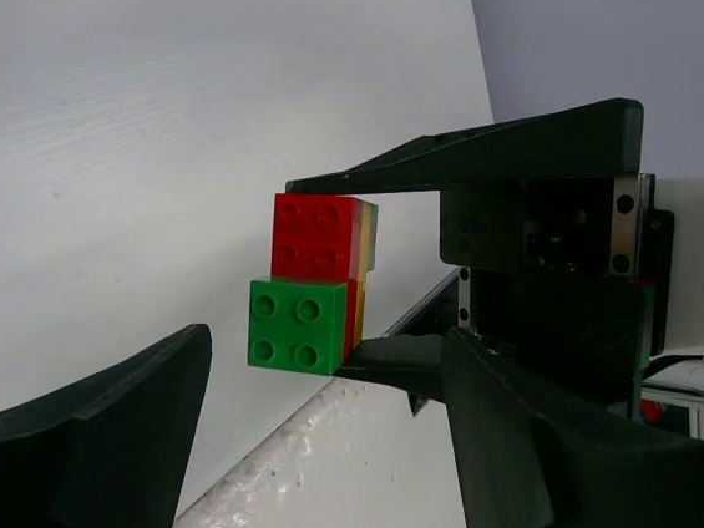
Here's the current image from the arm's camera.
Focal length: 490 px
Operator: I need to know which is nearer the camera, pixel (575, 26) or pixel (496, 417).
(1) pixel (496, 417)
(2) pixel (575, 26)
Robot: (1)
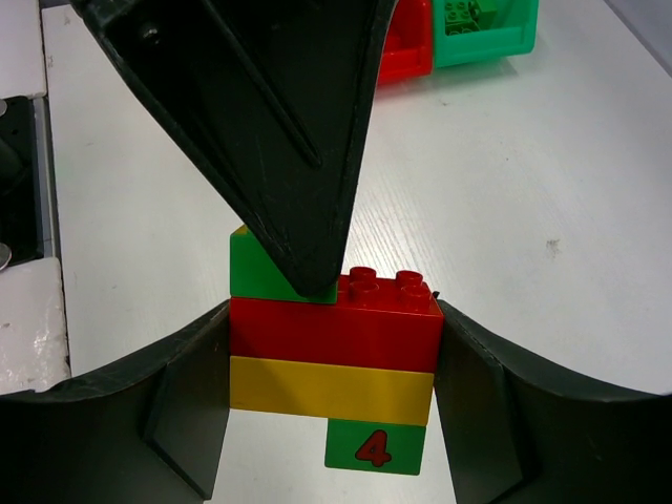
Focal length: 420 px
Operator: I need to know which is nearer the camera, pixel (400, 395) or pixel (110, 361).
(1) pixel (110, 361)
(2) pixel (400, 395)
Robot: (2)
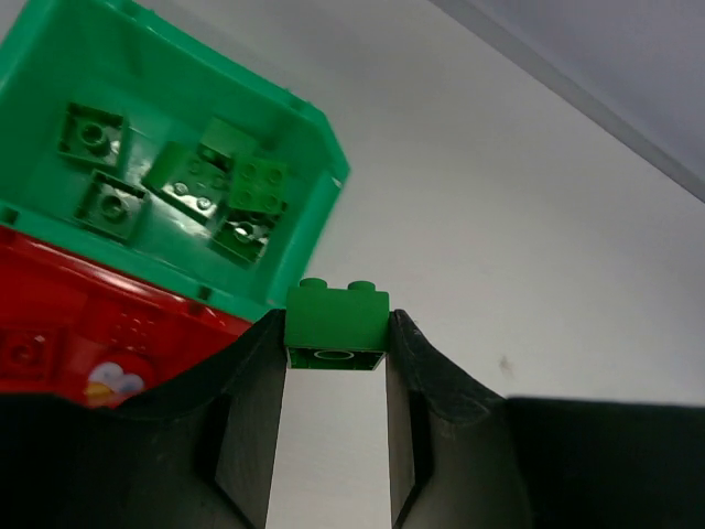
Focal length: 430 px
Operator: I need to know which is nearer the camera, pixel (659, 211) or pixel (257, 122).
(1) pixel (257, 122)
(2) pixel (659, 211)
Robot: (1)
